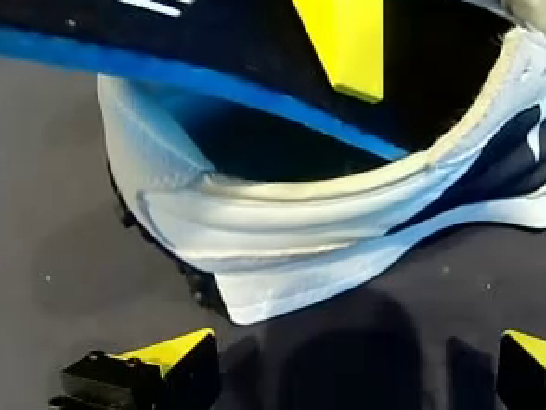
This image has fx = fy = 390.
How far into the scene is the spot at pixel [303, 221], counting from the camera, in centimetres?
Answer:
Roughly 10.9 centimetres from the viewpoint.
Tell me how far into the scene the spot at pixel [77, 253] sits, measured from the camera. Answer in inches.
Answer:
8.1 inches or so.
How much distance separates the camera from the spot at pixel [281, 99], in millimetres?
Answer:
75 millimetres from the camera.
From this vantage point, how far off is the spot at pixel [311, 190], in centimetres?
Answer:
It's about 10.1 centimetres away.
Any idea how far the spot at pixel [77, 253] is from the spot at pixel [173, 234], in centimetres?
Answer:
About 12.1 centimetres apart.
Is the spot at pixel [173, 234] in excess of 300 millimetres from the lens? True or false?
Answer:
false
